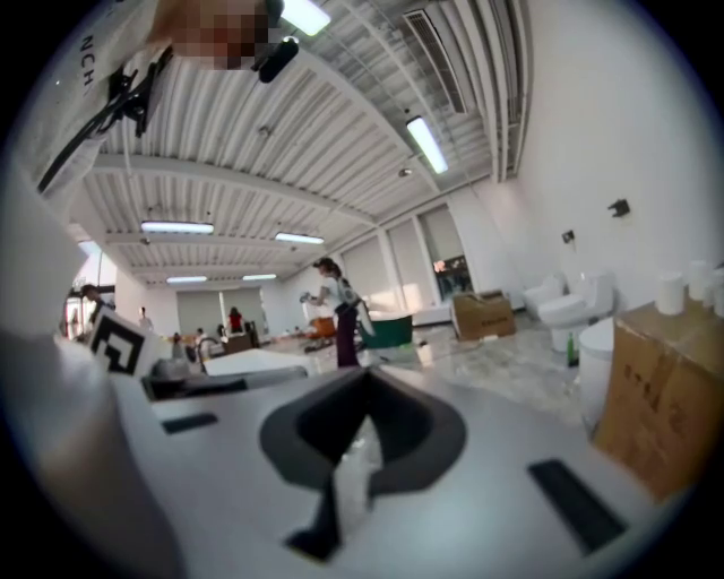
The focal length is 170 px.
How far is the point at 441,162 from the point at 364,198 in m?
1.703

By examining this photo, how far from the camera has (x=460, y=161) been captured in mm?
2501

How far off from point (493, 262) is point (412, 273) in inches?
73.00

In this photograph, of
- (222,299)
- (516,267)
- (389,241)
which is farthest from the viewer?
(222,299)

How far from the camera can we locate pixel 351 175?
2.590 m

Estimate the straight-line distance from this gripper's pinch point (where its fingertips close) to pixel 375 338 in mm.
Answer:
3048

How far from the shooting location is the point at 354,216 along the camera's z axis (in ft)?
11.802

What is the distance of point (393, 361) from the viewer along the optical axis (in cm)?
226.2

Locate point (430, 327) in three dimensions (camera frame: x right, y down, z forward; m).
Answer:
(1.442, 1.002, 3.651)

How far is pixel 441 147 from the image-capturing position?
2168 mm

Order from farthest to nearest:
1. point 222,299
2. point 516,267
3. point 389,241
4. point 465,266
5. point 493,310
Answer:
point 222,299, point 389,241, point 465,266, point 516,267, point 493,310

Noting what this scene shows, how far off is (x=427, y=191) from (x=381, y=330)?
313.3 cm

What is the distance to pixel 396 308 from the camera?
4.386m

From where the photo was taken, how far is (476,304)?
84.26 inches

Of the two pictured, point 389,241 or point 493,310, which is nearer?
point 493,310

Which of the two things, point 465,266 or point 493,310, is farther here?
point 465,266

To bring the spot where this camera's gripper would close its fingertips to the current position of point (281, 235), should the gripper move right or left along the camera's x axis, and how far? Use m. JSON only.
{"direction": "left", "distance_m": 1.784}

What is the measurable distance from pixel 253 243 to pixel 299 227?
1.163 m

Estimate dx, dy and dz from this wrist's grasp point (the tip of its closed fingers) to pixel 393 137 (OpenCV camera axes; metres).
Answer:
(0.336, -1.877, 1.623)

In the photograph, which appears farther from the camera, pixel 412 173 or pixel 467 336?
pixel 412 173

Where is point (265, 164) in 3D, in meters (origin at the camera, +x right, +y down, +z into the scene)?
(-1.387, -1.625, 1.843)

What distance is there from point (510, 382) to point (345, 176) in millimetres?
3396

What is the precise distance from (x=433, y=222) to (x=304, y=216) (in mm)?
2943

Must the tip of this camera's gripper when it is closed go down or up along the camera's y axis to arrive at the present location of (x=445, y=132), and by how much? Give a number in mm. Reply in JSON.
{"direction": "up", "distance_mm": 2246}

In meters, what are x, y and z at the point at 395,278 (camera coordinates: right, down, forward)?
(0.732, -0.115, 4.296)

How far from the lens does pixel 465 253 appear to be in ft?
10.698

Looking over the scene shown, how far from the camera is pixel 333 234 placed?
4690 mm
